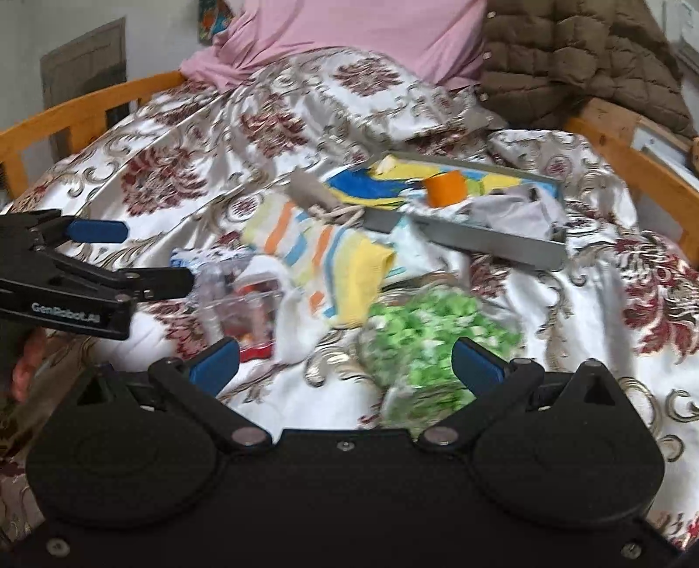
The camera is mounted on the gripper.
[INFO] range to point x=159, y=493: 3.4 cm.
[INFO] point x=504, y=399 or point x=240, y=514 in front: Point x=240, y=514.
[INFO] point x=136, y=408 z distance from camera: 5.4 cm.
[INFO] point x=143, y=362 camera range: 29.9 cm.
